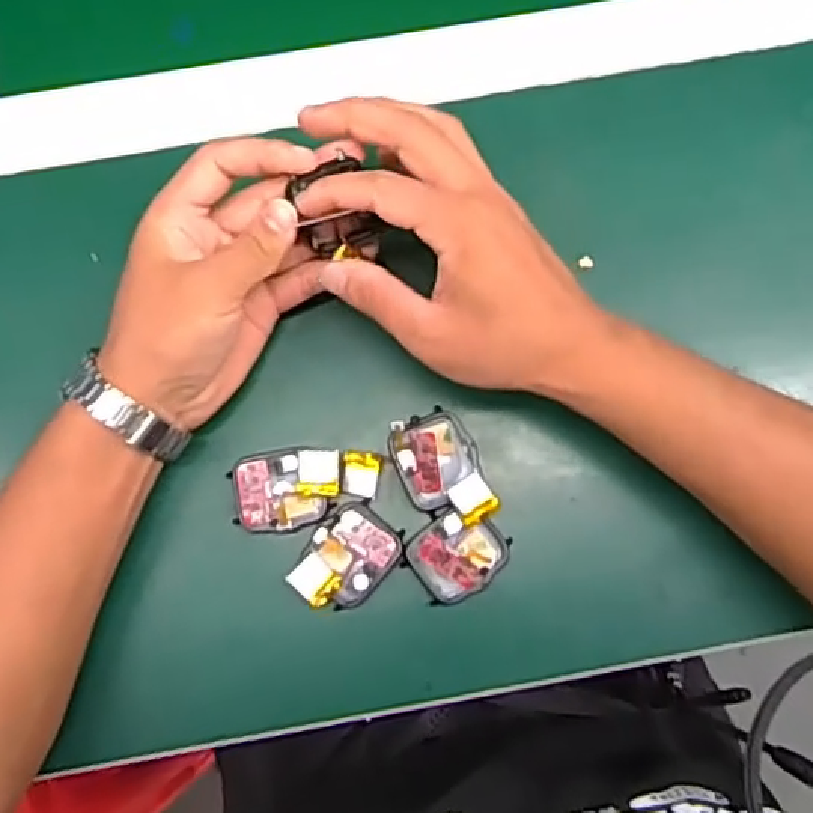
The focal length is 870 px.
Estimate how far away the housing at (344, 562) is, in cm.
41.4
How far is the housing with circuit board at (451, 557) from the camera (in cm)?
42.3
